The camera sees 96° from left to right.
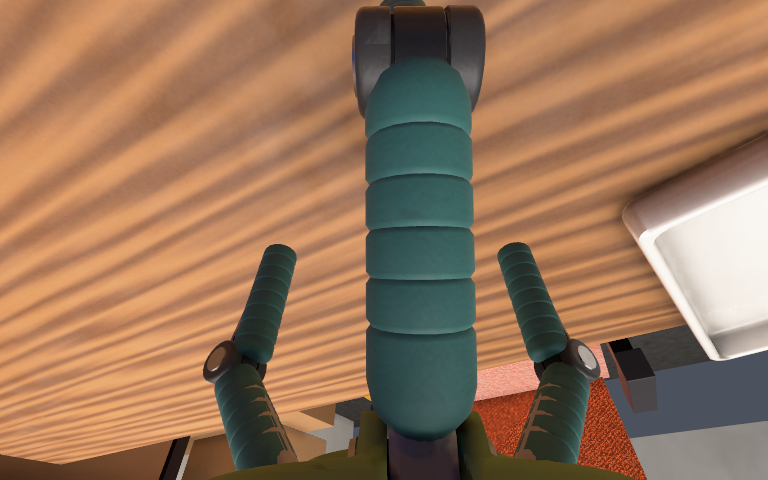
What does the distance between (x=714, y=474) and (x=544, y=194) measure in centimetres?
437.8

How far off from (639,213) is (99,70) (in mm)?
269

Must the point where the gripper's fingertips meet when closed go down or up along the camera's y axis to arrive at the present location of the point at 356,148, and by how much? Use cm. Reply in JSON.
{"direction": "up", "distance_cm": 3.0}

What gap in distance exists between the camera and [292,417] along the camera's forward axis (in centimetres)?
111.8

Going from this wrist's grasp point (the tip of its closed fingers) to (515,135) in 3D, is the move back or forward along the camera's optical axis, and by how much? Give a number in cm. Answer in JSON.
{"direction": "forward", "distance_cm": 3.9}

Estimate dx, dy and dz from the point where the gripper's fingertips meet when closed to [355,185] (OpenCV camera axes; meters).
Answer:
(-0.021, -0.014, 0.060)

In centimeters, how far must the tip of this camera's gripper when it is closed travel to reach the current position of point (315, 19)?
7.6

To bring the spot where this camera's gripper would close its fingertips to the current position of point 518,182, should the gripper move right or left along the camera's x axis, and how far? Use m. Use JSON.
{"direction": "right", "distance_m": 0.068}

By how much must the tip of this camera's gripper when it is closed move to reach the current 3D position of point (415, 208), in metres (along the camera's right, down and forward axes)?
(-0.002, 0.012, -0.092)

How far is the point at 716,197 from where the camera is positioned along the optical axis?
16.7cm

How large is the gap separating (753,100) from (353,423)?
3230 millimetres

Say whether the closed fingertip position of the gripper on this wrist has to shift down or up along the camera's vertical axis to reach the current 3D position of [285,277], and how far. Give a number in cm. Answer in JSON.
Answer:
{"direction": "down", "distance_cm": 3.0}

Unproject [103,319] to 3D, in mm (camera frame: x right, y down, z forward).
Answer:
(-235, 67, 290)

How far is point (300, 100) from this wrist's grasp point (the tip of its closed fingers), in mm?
68

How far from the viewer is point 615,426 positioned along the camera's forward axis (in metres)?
0.98

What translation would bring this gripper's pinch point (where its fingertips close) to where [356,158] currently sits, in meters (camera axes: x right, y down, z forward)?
(-0.019, -0.026, 0.048)

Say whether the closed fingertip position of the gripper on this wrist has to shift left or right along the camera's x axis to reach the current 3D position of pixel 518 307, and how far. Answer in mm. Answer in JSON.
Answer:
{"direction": "right", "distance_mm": 45}

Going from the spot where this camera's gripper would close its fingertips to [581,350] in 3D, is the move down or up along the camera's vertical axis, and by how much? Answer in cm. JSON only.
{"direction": "down", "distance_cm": 5.2}

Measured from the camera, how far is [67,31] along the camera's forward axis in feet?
0.44

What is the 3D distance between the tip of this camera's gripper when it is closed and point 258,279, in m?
0.06
